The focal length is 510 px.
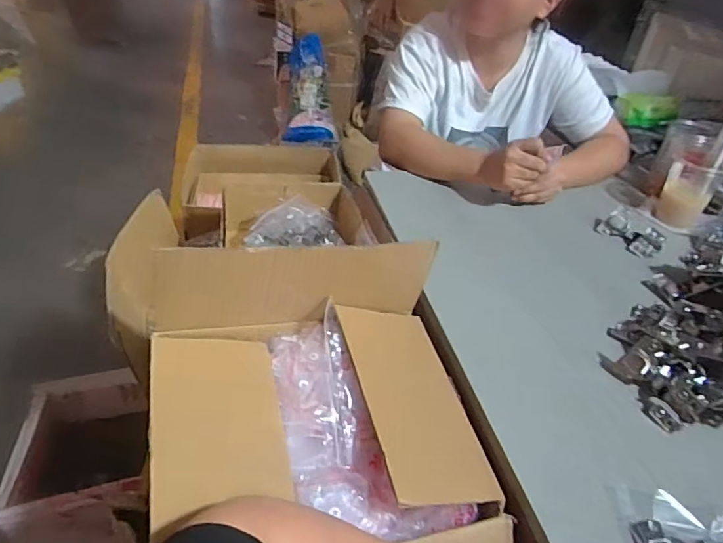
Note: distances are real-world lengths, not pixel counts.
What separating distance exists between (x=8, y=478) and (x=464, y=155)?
0.973 metres

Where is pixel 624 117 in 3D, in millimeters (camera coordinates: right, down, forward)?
(640, -376, 1200)

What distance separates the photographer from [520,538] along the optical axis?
1.509 feet

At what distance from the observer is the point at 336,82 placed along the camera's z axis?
8.068 ft

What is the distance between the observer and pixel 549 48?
988 millimetres

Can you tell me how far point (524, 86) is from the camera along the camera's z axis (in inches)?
40.24

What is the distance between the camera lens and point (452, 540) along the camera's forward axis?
1.489 ft

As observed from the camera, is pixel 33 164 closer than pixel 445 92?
No

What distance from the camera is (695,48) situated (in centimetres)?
127.6

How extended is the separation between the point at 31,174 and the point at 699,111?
2219 millimetres

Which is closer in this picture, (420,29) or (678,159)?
(678,159)

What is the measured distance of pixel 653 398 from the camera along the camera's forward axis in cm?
55.5

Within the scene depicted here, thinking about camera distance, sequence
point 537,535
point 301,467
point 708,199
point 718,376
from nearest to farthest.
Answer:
point 537,535 < point 301,467 < point 718,376 < point 708,199

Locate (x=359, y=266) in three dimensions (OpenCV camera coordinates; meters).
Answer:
(-0.001, -0.006, 0.541)

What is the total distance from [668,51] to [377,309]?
1.342 m

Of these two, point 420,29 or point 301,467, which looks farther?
point 420,29

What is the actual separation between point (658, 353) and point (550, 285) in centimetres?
19.1

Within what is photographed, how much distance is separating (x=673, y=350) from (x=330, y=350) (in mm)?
404

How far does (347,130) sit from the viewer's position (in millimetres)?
2564

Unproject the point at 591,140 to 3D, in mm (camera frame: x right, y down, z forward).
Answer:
(463, -265, 997)

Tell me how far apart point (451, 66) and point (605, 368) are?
2.235ft

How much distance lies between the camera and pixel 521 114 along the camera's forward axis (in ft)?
3.427

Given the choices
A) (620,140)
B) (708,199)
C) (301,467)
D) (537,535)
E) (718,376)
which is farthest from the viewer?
(620,140)
